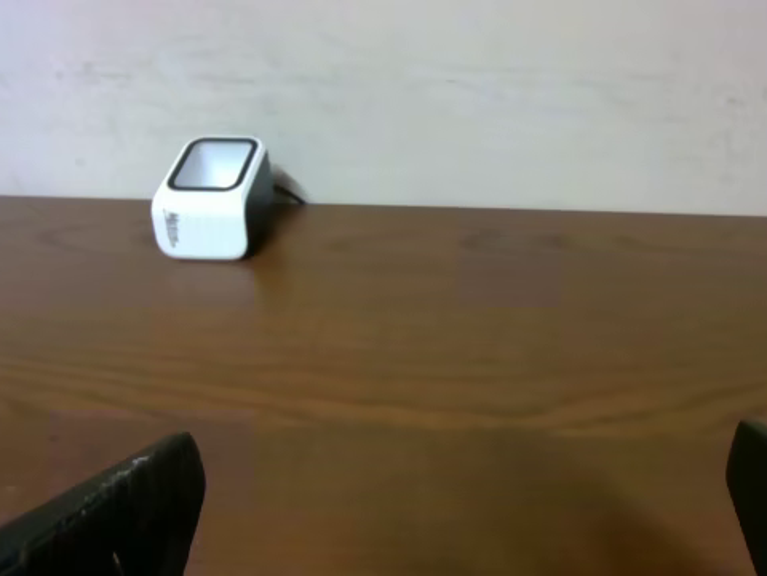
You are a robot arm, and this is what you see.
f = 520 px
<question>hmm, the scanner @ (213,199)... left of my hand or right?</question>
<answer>left</answer>
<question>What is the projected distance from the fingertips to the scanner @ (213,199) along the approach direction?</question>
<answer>Around 38.3 cm to go.</answer>
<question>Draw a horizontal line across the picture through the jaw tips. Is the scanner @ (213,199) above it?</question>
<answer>Yes.</answer>
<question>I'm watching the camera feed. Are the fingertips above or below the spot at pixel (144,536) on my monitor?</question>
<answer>The fingertips appear above the spot at pixel (144,536) in the 2D image.</answer>
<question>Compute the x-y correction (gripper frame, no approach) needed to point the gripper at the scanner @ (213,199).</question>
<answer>You'd move 22.0 cm left and 5.1 cm down.</answer>
